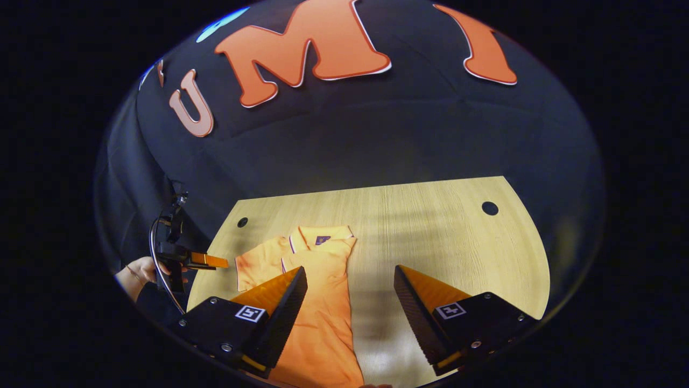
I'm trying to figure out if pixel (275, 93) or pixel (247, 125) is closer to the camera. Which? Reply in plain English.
Should be pixel (275, 93).
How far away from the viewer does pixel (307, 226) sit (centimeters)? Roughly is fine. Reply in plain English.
Somewhere near 50cm.
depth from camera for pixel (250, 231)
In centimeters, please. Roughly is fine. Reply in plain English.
Somewhere near 55cm.
